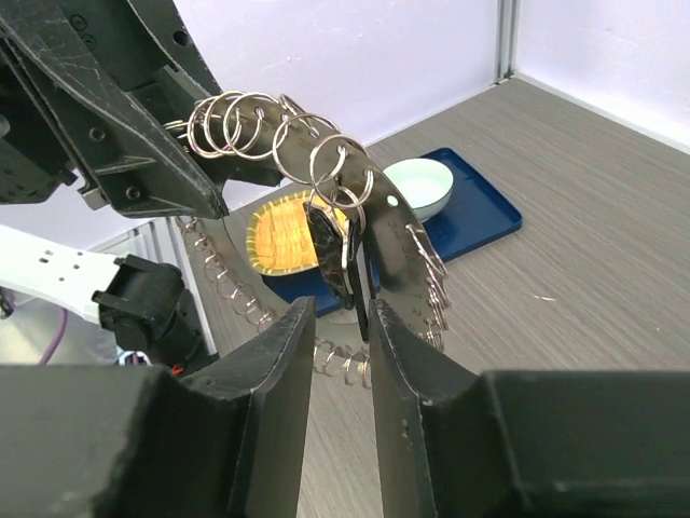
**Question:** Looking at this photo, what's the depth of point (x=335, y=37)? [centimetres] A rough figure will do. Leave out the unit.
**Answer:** 69

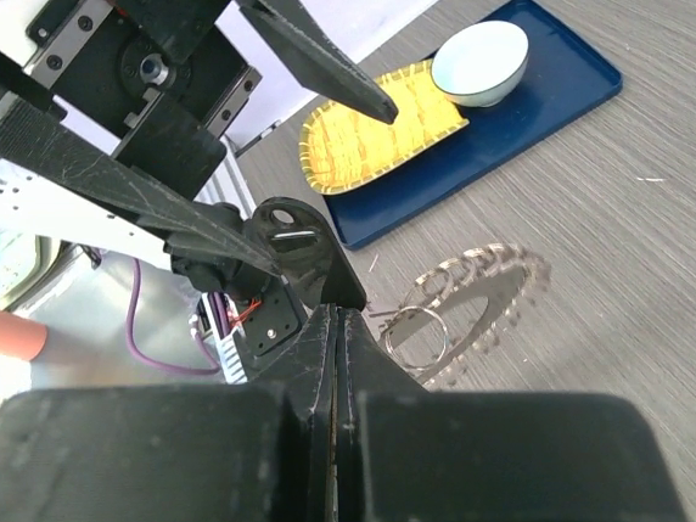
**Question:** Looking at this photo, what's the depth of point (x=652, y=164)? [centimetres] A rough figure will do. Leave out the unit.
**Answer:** 46

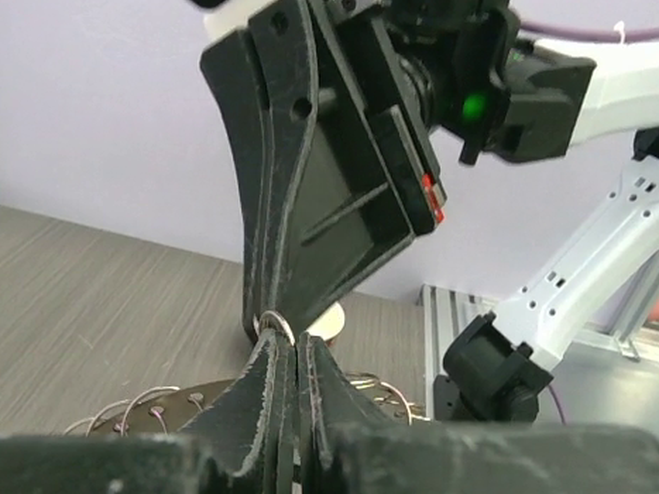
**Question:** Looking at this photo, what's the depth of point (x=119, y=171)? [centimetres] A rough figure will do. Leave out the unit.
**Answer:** 81

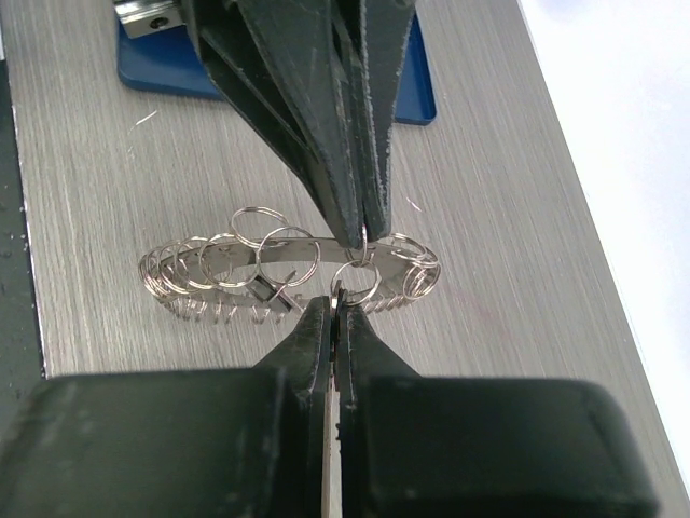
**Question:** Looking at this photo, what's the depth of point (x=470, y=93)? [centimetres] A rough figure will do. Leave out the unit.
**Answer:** 59

